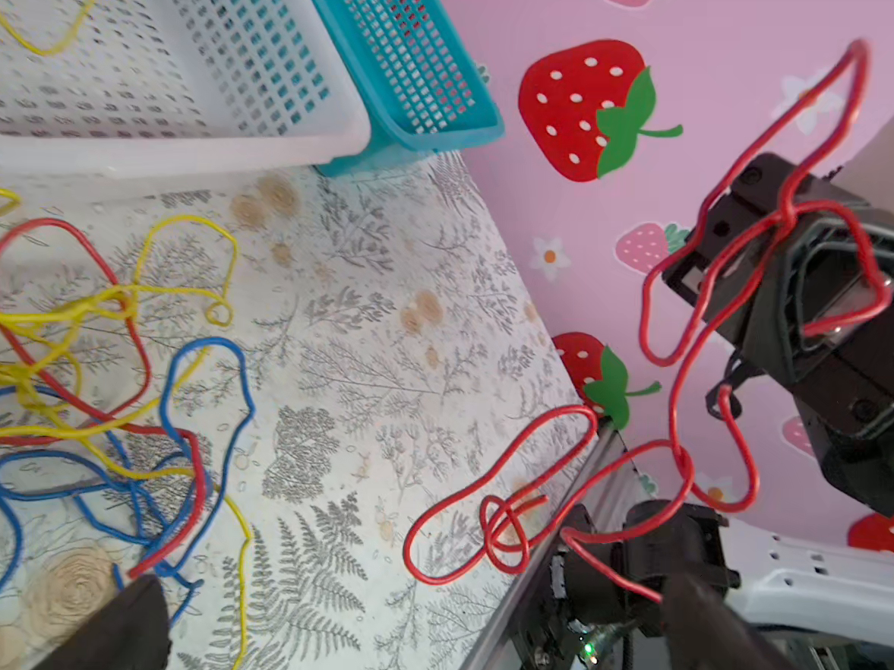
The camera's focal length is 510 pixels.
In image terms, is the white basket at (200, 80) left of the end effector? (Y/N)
Y

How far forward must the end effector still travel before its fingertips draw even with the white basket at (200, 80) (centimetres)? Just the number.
36.5

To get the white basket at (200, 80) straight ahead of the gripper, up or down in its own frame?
up

